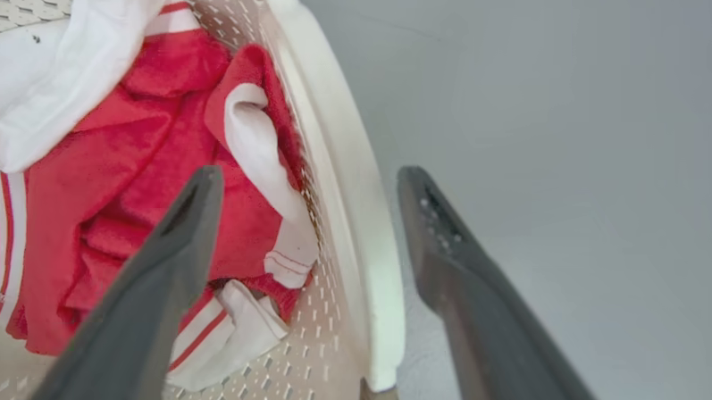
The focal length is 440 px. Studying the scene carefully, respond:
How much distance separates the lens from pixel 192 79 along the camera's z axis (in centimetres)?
20.7

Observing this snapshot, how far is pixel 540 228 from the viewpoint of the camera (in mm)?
293

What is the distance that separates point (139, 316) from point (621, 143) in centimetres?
30.6

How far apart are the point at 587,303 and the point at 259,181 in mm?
230

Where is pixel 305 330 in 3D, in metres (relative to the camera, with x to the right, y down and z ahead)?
(-0.028, 0.070, 0.242)

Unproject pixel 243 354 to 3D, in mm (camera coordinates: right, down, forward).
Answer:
(-63, 86, 250)

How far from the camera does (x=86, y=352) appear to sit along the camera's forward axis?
0.059m

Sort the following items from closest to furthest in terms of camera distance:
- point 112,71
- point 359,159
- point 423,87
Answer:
1. point 359,159
2. point 112,71
3. point 423,87

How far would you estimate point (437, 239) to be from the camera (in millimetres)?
91

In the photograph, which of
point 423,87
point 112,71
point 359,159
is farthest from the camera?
point 423,87

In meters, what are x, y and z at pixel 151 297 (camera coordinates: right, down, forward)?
(-0.033, 0.016, 0.070)

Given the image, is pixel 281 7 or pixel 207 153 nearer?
pixel 281 7

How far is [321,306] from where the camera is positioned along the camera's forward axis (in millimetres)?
238

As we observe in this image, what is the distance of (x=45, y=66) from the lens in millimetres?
200

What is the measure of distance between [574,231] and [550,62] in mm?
107

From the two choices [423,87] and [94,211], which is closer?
[94,211]

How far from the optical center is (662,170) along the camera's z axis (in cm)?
29.8

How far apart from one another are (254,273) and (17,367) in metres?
0.175

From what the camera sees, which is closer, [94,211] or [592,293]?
[94,211]

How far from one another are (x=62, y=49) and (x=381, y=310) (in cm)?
19.4

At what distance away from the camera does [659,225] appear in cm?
30.1

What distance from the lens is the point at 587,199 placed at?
11.58 inches

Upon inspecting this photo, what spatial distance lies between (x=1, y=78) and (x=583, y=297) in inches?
14.32
